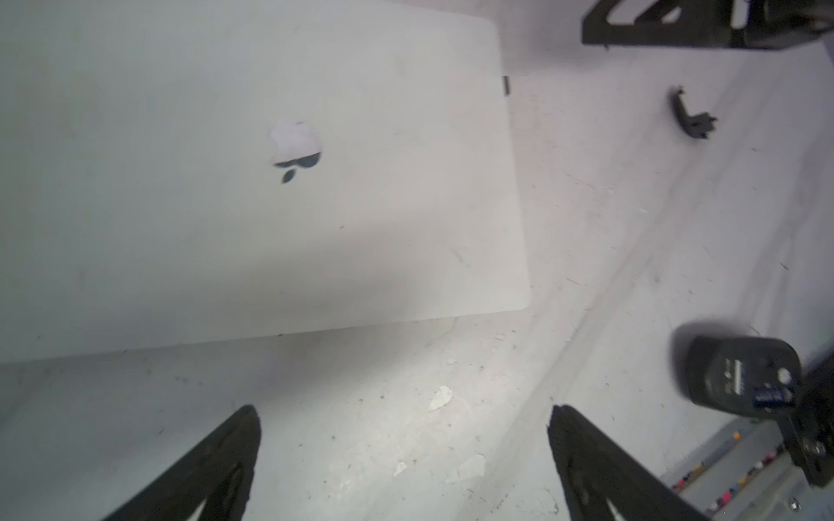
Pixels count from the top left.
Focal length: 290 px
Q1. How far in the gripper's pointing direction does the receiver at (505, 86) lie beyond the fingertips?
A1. Still 0.209m.

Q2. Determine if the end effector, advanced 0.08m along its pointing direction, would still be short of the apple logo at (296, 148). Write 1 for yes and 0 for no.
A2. 1

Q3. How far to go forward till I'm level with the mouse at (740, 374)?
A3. About 0.098m.

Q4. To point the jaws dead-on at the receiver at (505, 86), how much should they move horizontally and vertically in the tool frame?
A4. 0.078m to the right and 0.096m up should do it.

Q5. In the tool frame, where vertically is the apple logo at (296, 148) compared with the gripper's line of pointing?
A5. Estimate: 0.062m up.

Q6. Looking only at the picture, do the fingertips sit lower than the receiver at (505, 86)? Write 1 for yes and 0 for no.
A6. 1.

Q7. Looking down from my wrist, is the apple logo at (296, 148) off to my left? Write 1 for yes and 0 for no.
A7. 1

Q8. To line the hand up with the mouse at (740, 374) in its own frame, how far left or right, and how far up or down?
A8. In gripper coordinates, pointing the fingers straight at the mouse at (740, 374) calls for a shift of 0.251m to the right and 0.087m down.

